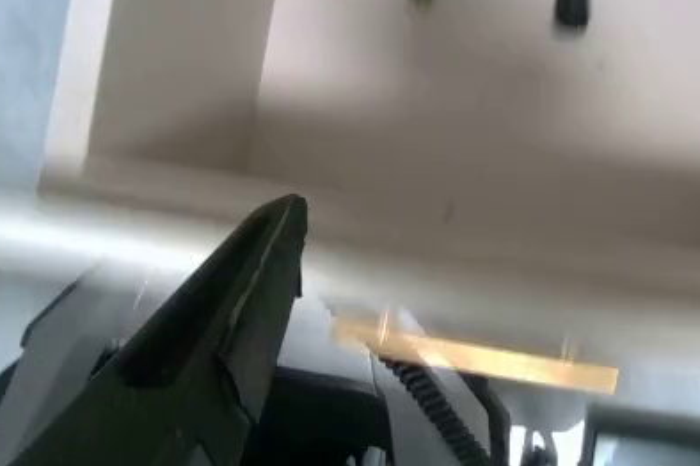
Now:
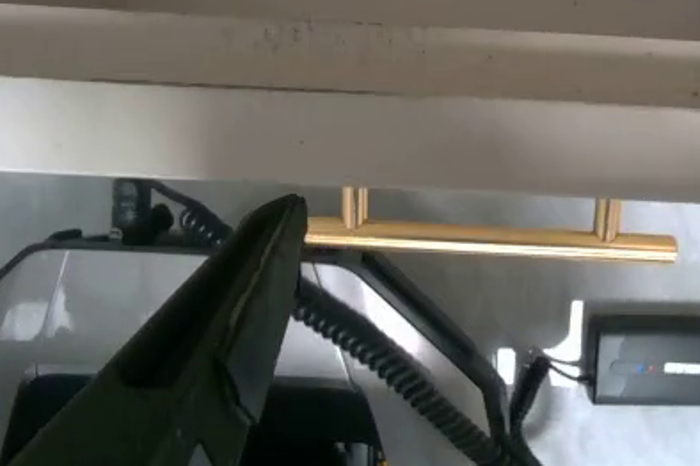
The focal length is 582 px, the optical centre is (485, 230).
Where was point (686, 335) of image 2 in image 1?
[679, 446]
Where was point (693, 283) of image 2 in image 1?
[691, 397]
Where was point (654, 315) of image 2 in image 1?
[652, 423]
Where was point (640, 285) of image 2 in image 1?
[640, 393]
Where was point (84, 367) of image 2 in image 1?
hidden
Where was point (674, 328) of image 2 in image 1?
[669, 437]
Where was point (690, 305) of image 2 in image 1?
[686, 418]
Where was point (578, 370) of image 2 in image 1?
out of view
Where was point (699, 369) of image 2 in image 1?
out of view
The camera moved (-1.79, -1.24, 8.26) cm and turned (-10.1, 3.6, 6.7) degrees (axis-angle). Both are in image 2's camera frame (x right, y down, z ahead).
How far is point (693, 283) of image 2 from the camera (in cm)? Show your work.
Match in image 1: (691, 397)
Lens distortion: small
With the camera's turn undone = (691, 397) rotated by (10.1, -3.6, -6.7) degrees = (656, 267)
Parallax in x = 656 - 693 = -37 px
Pixels from centre = 656 - 485 = 171 px
Depth = (focal length * move right - pixels from centre * move ahead) / parallax = (582 * (-1.79) - 171 * 8.26) / (-37) = (-1041.78 - 1412.46) / (-37) = -2454.24 / (-37) = 66.3 cm
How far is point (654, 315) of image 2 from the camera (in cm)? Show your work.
Match in image 1: (652, 423)
Lens distortion: small
With the camera's turn undone = (652, 423) rotated by (10.1, -3.6, -6.7) degrees = (622, 295)
Parallax in x = 622 - 654 = -32 px
Pixels from centre = 622 - 485 = 137 px
Depth = (focal length * move right - pixels from centre * move ahead) / parallax = (582 * (-1.79) - 137 * 8.26) / (-32) = (-1041.78 - 1131.62) / (-32) = -2173.4 / (-32) = 67.9 cm
